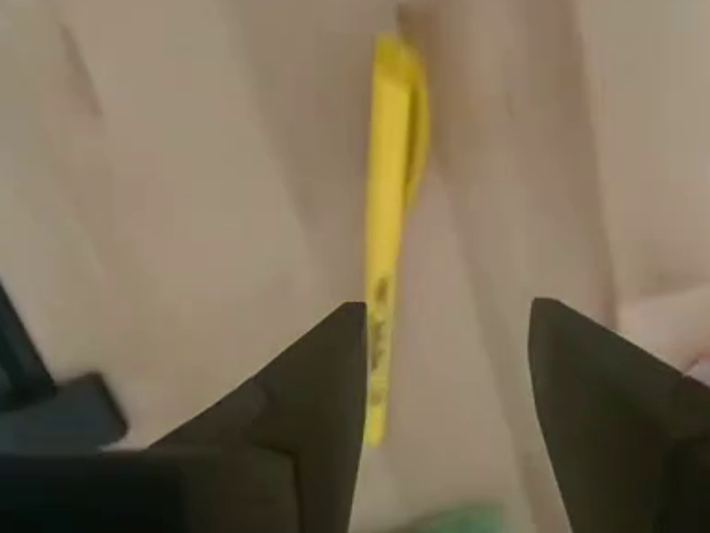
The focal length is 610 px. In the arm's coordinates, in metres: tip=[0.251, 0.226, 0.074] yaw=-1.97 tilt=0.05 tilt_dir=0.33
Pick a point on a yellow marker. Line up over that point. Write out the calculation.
Yellow marker: pixel (392, 202)
Spot straight below the gripper: (438, 195)
Gap right in the image: about -0.014 m
Gap up in the image: about 0.000 m
Image right, in the arm's axes = (cos(yaw), sin(yaw)) = (cos(-1.97), sin(-1.97)) = (-0.389, -0.921)
Image up, in the arm's axes = (-sin(yaw), cos(yaw)) = (0.921, -0.389)
Move = gap right * image right + gap up * image up = -0.014 * (-0.389, -0.921) + 0.000 * (0.921, -0.389) = (0.005, 0.013) m
New position = tip + move = (0.251, 0.226) + (0.005, 0.013) = (0.256, 0.239) m
Distance to move = sqrt(0.005^2 + 0.013^2) = 0.014 m
Lined up to begin with (within 0.02 m)? 0.014 < 0.02, so yes
